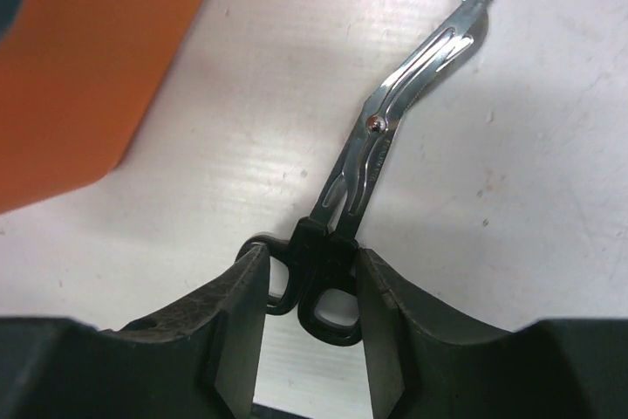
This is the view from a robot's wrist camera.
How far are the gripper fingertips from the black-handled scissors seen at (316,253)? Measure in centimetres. Roughly 0.2cm
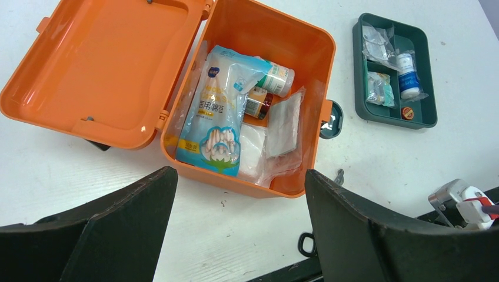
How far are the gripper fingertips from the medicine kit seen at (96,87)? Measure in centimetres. Roughly 22.0cm
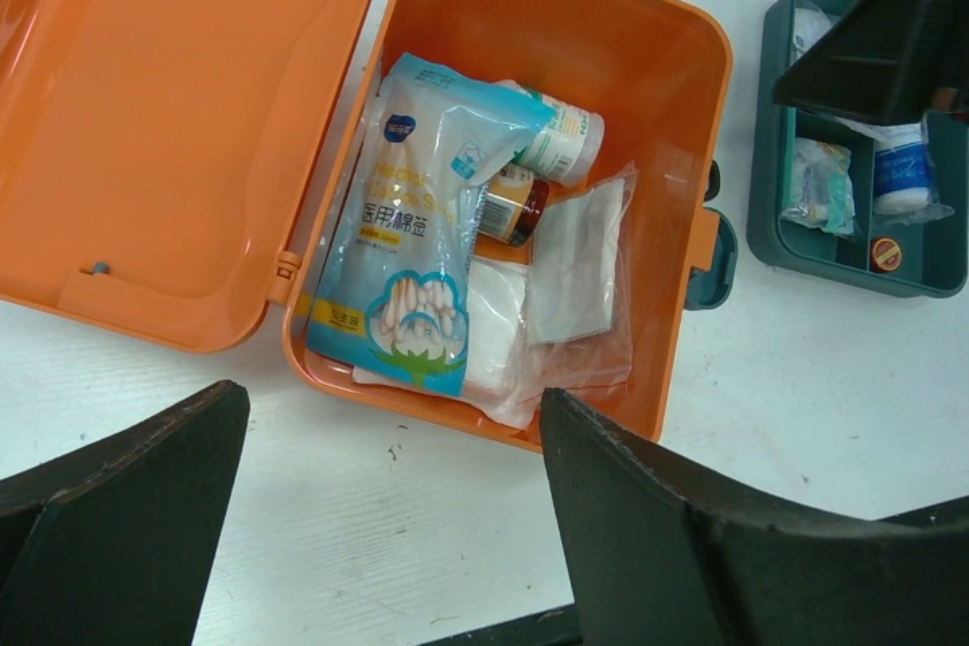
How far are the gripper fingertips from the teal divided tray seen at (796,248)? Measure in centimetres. Roughly 38.3cm
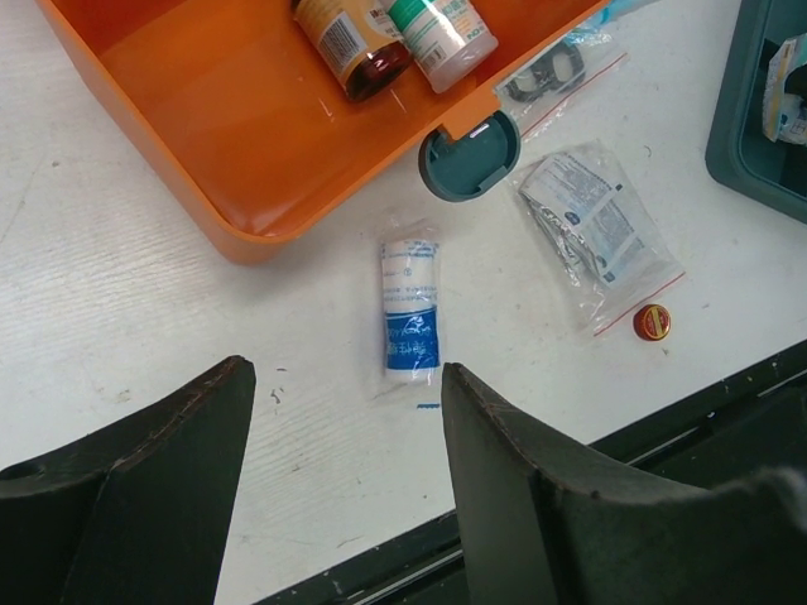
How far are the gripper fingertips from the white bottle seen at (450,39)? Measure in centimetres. Roughly 23.6cm
